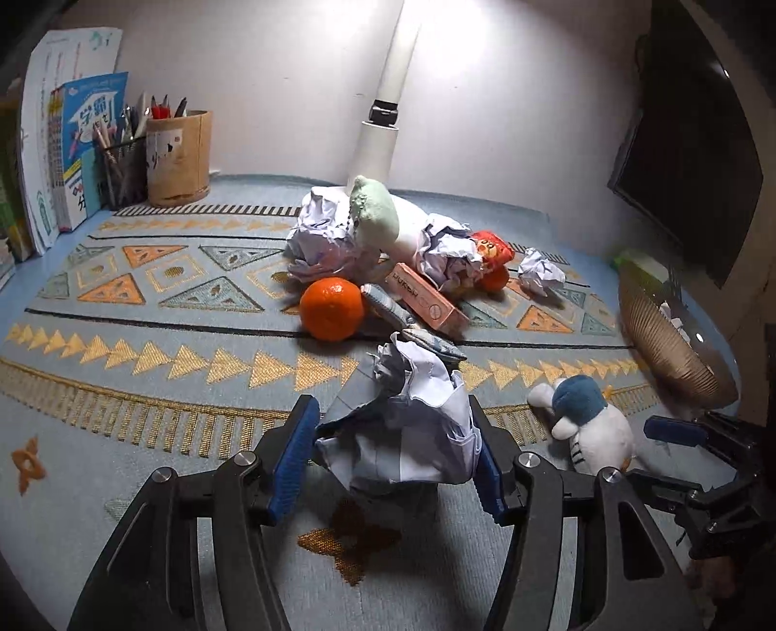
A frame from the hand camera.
After a quarter turn to the left, which edge would the brown cylindrical pen holder located at 180,158 be closer to, the bottom or top?
Bottom
Which way should the wrist shift in the image, left or right, to go from hovering above the red snack packet located at 493,248 to hovering above the orange tangerine located at 332,308?
Left
In a y-up frame laid over the photo, is the y component of the offset vector from the crumpled white paper ball toward the pale green plush negative or positive?
Positive
Turn the image a quarter turn anticlockwise: which of the crumpled white paper ball or the orange tangerine located at 332,308 is then nearer the right-hand edge?
The crumpled white paper ball
